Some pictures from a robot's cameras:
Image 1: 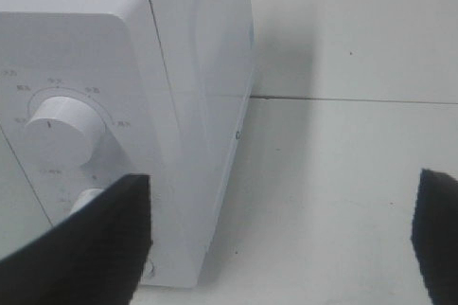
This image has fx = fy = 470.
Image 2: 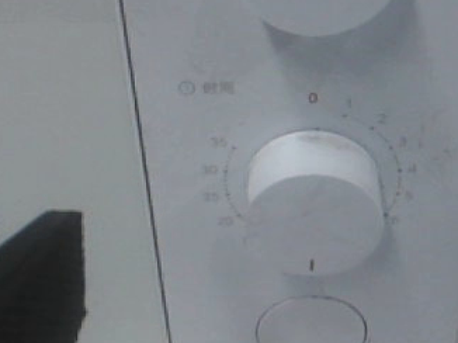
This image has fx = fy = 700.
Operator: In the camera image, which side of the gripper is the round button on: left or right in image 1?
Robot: Left.
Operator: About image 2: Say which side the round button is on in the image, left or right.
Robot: Right.
